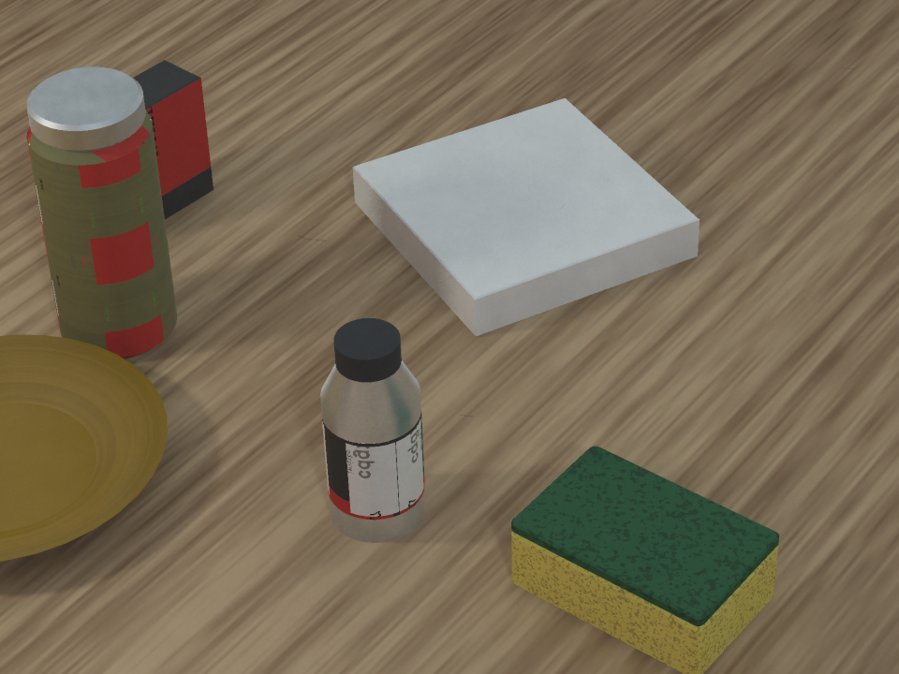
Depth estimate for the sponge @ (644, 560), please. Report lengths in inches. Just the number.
38.2
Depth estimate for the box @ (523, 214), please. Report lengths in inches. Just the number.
47.2
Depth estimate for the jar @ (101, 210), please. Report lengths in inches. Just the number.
42.7
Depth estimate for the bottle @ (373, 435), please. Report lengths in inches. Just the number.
39.3
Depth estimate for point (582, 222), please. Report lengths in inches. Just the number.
46.9
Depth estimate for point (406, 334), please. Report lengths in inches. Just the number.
45.7
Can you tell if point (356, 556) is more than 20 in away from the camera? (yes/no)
Yes.
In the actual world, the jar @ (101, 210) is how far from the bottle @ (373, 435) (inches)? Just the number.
7.6
